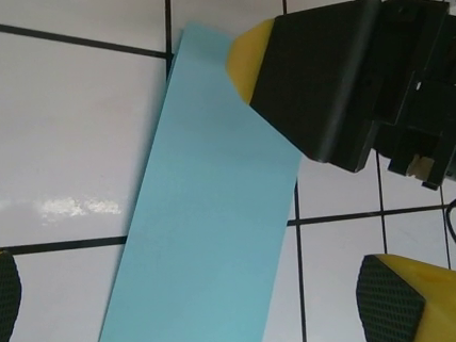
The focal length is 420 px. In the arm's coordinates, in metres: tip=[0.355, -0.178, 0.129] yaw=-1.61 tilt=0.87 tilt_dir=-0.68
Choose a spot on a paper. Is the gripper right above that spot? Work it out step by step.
Paper: pixel (205, 224)
Going straight down, the gripper lands at: (36, 238)
Offset right in the picture ≈ 0.095 m
Offset up in the picture ≈ 0.005 m
Picture right, in the arm's axes = (cos(yaw), sin(yaw)) = (cos(-1.61), sin(-1.61)) = (-0.039, -0.999)
Picture up, in the arm's axes = (-sin(yaw), cos(yaw)) = (0.999, -0.039)
Move = offset right × picture right + offset up × picture up = 0.095 × (-0.039, -0.999) + 0.005 × (0.999, -0.039) = (0.001, -0.095) m
Target = tip + move = (0.355, -0.178) + (0.001, -0.095) = (0.356, -0.273) m
Distance to move = √(0.001² + (-0.095)²) = 0.095 m
Lined up (within 0.02 m)? 0.095 ≥ 0.02, so no
